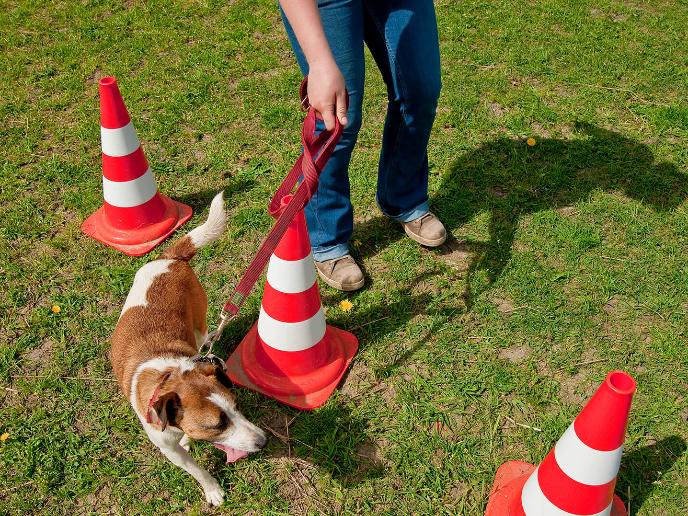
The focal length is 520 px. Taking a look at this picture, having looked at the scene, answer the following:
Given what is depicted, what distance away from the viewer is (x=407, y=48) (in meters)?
2.89

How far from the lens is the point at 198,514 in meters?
2.55

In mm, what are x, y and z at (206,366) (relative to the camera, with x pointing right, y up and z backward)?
(-651, -513, -2399)

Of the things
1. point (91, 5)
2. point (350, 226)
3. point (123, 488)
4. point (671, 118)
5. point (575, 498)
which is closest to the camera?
point (575, 498)

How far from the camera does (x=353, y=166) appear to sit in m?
4.53

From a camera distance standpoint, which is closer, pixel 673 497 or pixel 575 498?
pixel 575 498

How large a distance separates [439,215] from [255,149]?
1.72 meters

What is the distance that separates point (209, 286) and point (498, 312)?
1.98 m

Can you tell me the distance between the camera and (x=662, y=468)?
2.79m

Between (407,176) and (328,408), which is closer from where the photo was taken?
(328,408)

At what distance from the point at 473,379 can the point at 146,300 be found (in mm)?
1967

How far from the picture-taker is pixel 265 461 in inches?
109

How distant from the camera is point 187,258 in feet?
10.2

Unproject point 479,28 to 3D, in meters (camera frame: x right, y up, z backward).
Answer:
(1.49, 2.54, -5.97)

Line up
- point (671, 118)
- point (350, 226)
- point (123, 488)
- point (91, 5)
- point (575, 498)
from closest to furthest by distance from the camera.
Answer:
1. point (575, 498)
2. point (123, 488)
3. point (350, 226)
4. point (671, 118)
5. point (91, 5)

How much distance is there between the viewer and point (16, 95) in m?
4.99

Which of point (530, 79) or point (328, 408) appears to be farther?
point (530, 79)

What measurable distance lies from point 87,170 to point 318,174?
113 inches

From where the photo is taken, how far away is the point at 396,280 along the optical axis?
368 cm

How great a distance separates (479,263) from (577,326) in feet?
2.49

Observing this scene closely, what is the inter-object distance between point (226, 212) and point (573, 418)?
9.08 feet

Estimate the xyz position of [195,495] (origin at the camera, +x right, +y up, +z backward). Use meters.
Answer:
(-0.78, -1.24, -2.62)

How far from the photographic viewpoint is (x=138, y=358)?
261 centimetres
